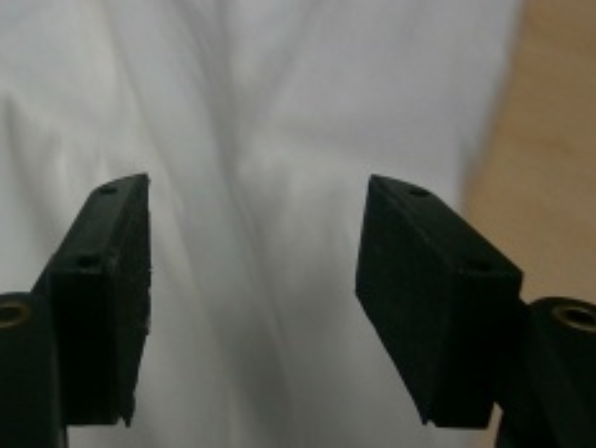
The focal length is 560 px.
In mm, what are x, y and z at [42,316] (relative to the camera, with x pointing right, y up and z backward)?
(-33, -12, -67)

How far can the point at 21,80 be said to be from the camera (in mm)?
201

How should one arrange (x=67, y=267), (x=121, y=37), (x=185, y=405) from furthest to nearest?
(x=121, y=37) → (x=185, y=405) → (x=67, y=267)

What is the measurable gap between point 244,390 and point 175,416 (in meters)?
0.021

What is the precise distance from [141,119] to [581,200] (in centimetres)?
15.6

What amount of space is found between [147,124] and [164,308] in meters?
0.072

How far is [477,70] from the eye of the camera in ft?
0.771

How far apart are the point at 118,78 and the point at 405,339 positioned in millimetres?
165

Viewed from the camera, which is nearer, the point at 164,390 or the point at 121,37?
the point at 164,390

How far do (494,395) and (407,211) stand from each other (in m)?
0.029

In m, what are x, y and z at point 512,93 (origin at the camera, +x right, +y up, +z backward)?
(0.082, 0.051, -0.230)

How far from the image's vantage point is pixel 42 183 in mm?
180

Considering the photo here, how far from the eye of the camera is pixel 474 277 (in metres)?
0.077

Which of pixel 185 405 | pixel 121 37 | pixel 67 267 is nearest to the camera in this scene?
pixel 67 267

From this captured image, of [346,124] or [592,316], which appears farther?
[346,124]

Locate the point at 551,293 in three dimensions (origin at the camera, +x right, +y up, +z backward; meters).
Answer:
(0.076, -0.021, -0.186)

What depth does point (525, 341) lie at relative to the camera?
76 millimetres

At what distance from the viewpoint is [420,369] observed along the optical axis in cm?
8.6

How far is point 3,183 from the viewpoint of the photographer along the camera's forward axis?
178 mm

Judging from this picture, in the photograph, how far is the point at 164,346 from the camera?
6.47 inches

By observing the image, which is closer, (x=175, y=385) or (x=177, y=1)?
(x=175, y=385)

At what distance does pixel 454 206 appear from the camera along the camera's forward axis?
0.650 feet
